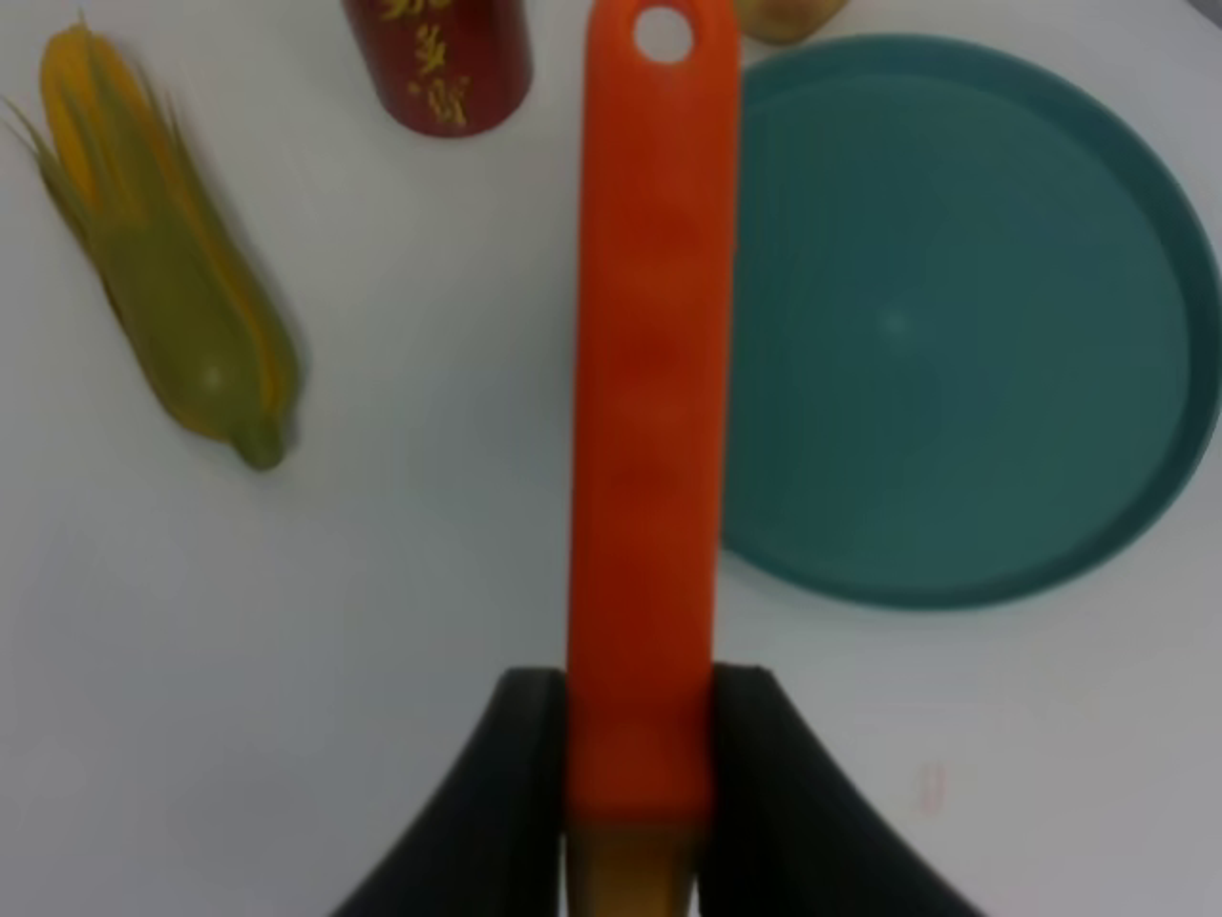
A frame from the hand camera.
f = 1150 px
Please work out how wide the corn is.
roughly 4.6 cm
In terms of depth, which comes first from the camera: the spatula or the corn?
the spatula
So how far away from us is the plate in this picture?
roughly 41.6 cm
